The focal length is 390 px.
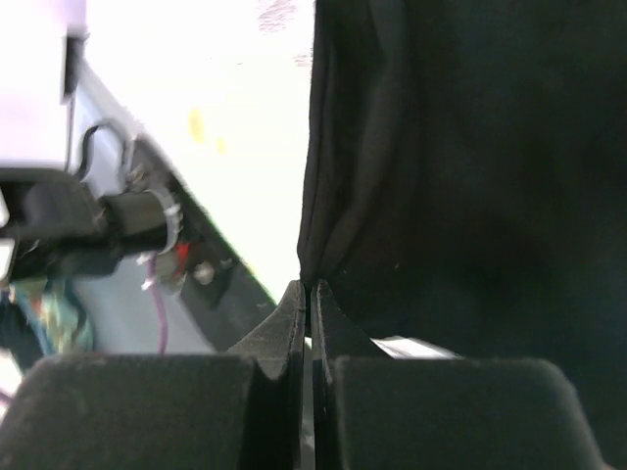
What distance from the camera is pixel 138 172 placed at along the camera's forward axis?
1.352 ft

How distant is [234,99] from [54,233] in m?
0.163

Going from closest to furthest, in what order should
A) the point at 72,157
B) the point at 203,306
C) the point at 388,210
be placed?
the point at 388,210 < the point at 203,306 < the point at 72,157

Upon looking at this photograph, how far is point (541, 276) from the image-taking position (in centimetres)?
13.6

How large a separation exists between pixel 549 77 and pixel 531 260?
61 millimetres

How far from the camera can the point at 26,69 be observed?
0.488m

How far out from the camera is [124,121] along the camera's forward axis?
0.435m

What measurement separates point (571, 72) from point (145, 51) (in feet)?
1.243

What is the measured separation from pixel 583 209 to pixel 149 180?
14.90 inches

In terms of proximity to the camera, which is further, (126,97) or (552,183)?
(126,97)

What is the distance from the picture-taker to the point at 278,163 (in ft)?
0.887

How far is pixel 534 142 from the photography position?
128 millimetres

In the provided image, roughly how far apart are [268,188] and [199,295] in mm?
157

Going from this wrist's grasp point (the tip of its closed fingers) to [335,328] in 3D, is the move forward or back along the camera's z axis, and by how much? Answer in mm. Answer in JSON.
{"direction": "back", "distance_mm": 55}

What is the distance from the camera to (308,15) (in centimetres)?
23.0

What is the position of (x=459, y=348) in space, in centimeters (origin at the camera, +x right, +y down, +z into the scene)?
(6.3, 4.7, 16.5)

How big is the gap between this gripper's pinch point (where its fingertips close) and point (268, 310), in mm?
171

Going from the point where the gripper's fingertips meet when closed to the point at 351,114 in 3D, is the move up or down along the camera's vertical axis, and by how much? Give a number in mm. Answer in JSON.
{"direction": "up", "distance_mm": 69}

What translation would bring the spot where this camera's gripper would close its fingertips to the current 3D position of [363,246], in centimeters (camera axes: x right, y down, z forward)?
(2.2, -1.6, 0.7)

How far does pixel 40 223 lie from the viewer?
0.268 meters

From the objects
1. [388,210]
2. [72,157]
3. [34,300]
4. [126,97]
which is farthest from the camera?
[34,300]

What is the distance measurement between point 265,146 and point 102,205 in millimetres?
159

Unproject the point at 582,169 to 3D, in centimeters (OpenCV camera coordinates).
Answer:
(8.6, -2.2, 12.2)

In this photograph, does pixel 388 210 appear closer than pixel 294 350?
No

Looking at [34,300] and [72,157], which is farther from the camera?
[34,300]

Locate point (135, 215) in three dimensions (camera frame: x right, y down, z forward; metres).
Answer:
(-0.158, -0.021, 0.340)

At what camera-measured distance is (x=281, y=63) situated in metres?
0.252
